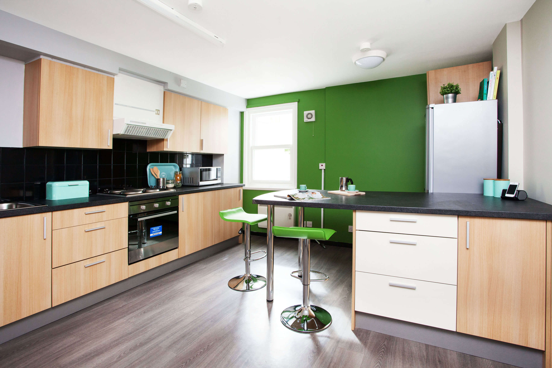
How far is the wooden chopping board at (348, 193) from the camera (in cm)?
244.5
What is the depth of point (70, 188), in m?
2.342
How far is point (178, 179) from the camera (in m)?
3.598
